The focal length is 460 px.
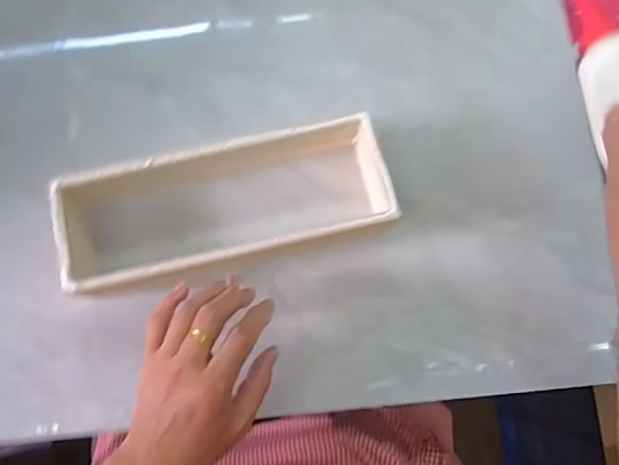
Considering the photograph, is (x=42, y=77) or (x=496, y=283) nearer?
(x=496, y=283)

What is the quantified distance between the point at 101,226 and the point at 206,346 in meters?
0.16

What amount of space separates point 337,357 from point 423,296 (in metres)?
0.10

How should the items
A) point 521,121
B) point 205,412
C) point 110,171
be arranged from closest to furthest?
point 205,412, point 110,171, point 521,121

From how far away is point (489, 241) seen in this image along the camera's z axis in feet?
1.43

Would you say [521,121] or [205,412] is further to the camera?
[521,121]

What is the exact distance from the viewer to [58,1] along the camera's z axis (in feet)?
1.65

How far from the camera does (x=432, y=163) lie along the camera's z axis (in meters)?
0.45

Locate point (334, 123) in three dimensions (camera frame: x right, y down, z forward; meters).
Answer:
(0.022, -0.096, 0.412)

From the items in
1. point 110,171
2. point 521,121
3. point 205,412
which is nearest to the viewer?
point 205,412

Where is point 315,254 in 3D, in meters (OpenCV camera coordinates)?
(0.006, 0.021, 0.431)

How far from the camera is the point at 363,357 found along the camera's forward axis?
42.8 centimetres

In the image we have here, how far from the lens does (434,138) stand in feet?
1.49

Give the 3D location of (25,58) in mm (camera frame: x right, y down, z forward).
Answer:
(-293, -179, 478)

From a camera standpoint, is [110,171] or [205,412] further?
[110,171]

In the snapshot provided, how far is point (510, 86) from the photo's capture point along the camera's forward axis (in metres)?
0.47

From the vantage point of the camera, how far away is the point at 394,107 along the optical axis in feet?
1.53

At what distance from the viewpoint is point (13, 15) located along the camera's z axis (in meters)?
0.49

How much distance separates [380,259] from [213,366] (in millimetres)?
191

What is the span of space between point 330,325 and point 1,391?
11.65 inches

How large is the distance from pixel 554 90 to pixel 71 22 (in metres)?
0.51

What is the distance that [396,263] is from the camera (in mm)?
438

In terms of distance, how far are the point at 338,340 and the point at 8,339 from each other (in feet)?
0.97
